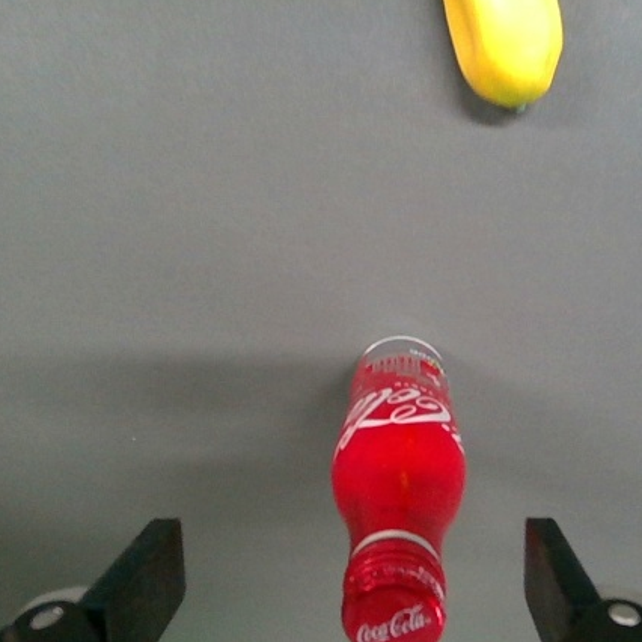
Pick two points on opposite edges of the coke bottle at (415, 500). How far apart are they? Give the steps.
True size ≈ 4.5 cm
Edges: (335, 500), (461, 500)
Apparent size = 461 - 335 = 126 px
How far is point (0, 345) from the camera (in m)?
0.328
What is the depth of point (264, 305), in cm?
32.0
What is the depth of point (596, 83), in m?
0.288
